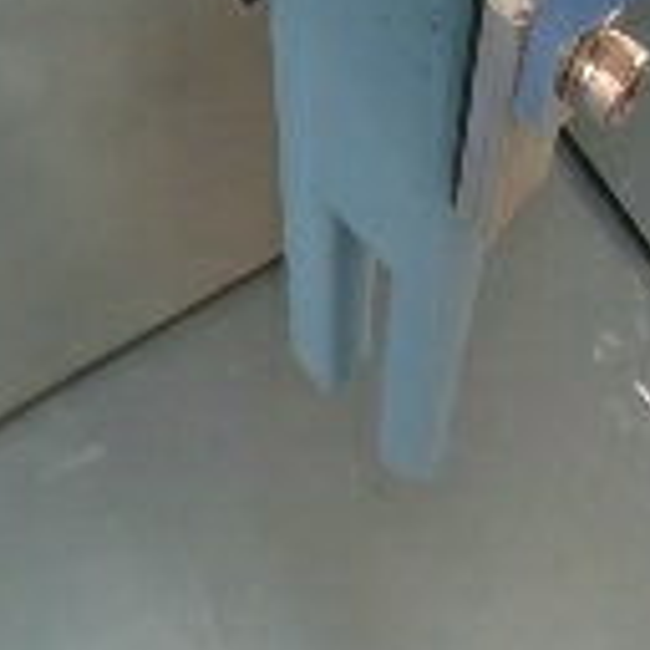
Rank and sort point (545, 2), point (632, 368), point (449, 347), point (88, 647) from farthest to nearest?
point (632, 368)
point (88, 647)
point (449, 347)
point (545, 2)

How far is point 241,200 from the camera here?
0.378 m

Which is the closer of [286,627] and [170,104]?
[286,627]

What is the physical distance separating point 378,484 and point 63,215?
0.164 metres

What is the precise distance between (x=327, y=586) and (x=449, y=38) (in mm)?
245

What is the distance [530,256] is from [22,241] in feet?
0.797

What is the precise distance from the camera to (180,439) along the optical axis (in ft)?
1.183

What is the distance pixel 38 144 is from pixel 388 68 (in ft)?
0.805

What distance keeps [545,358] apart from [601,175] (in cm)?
8.9

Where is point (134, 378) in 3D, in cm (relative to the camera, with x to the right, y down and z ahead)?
(-8.8, 1.8, 37.1)

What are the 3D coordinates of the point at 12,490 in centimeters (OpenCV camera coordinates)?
(-13.5, 5.3, 35.0)

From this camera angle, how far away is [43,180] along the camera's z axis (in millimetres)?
342

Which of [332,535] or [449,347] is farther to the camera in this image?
[332,535]

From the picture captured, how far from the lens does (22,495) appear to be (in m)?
0.349

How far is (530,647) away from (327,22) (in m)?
0.248

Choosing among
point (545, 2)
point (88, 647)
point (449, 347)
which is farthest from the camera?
point (88, 647)

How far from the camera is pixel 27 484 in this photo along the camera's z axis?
1.150 ft

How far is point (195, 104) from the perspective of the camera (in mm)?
360

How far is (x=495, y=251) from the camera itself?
0.403m

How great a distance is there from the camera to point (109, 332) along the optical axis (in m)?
0.366

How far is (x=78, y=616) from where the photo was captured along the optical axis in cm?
33.0

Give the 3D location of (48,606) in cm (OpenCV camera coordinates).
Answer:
(-11.2, 8.5, 33.1)

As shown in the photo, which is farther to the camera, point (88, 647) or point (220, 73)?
point (220, 73)
